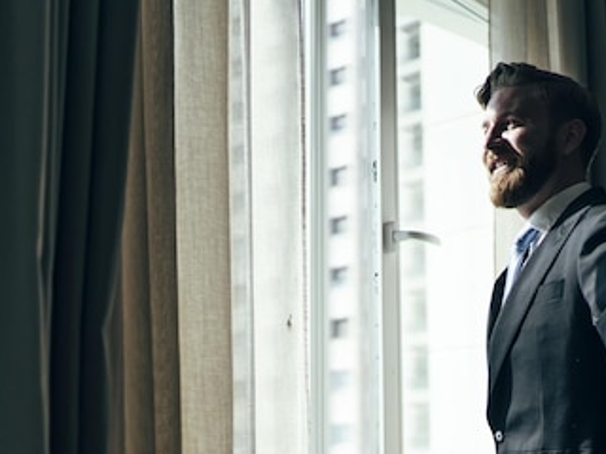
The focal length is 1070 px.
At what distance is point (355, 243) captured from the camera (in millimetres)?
2450

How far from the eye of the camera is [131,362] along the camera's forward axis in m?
1.57

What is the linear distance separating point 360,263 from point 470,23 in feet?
2.60

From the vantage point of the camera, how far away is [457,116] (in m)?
2.76

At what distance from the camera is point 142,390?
61.4 inches

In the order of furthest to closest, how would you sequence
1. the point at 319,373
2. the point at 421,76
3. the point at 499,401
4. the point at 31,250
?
the point at 421,76 > the point at 319,373 > the point at 499,401 > the point at 31,250

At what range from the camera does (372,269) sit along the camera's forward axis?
238 cm

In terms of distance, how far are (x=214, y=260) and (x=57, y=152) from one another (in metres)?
0.32

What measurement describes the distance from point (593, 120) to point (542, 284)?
0.38m

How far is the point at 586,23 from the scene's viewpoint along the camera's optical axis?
2.57 m

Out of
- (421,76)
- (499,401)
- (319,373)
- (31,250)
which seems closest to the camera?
(31,250)

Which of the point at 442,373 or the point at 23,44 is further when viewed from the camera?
the point at 442,373

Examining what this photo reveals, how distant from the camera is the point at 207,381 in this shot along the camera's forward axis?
5.40 feet

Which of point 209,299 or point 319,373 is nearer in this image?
point 209,299

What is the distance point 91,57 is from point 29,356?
1.50ft

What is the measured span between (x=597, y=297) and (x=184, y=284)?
626 mm

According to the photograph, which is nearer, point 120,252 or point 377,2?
point 120,252

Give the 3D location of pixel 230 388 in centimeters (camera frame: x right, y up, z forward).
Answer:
(-11, -25, 166)

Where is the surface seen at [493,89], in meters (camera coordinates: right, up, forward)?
(0.34, 0.24, 1.89)

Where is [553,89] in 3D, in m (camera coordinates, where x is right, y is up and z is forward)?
(0.44, 0.24, 1.85)

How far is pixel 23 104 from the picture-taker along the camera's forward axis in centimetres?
144

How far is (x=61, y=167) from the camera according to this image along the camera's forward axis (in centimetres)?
152

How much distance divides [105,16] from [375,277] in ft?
3.21
